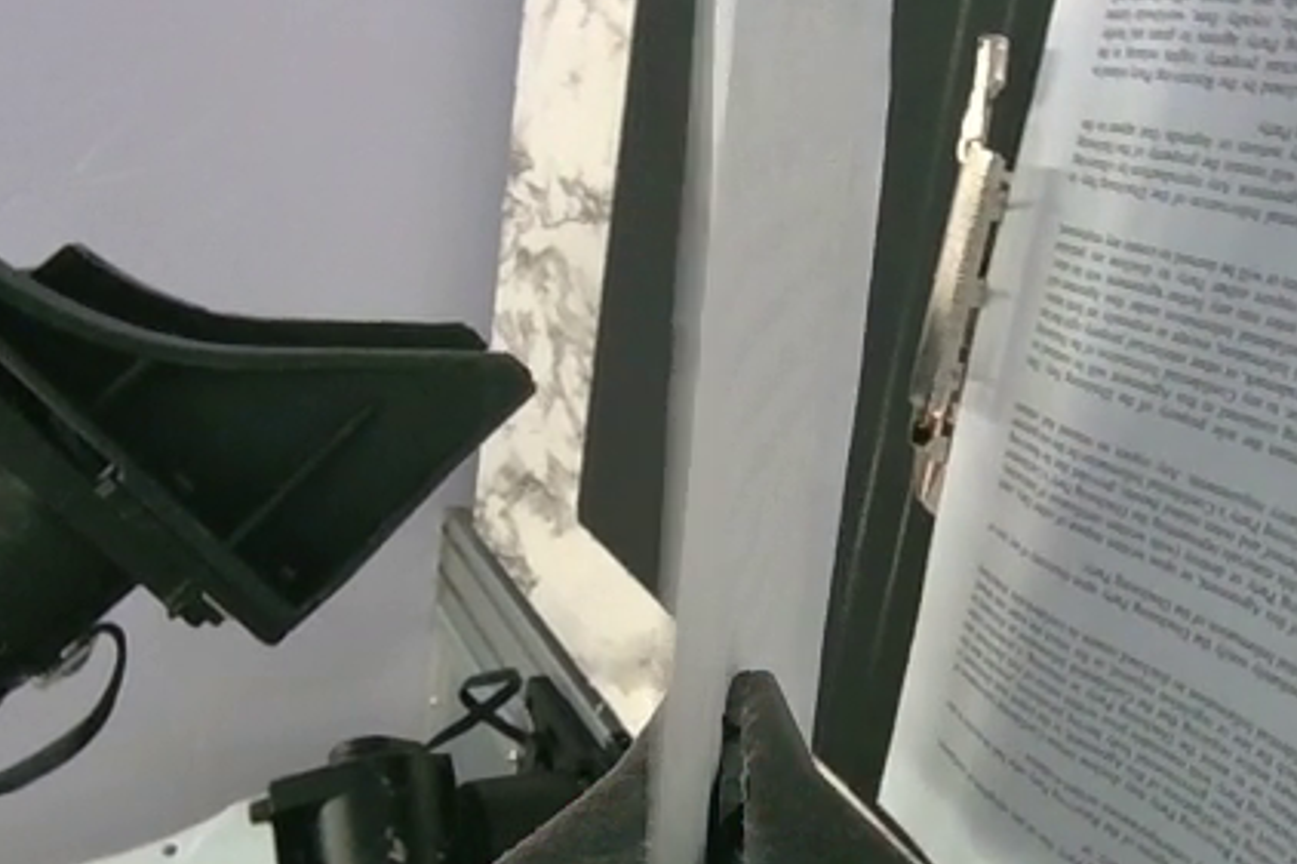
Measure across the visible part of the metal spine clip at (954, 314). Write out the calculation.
Physical span ≈ 13.1 cm
Opposite edges: (919, 499), (1007, 40)
Span in the image = √((1007 - 919)² + (499 - 40)²) = 467 px
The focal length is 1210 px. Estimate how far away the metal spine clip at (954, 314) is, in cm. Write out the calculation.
Distance = focal length · physical span / span in the image = 1210 · 13.1 / 467 = 33.9 cm
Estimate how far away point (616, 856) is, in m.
0.09
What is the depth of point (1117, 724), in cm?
30.0
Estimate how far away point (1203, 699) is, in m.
0.28
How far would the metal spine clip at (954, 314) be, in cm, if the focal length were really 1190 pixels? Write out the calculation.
Distance = focal length · physical span / span in the image = 1190 · 13.1 / 467 = 33.4 cm
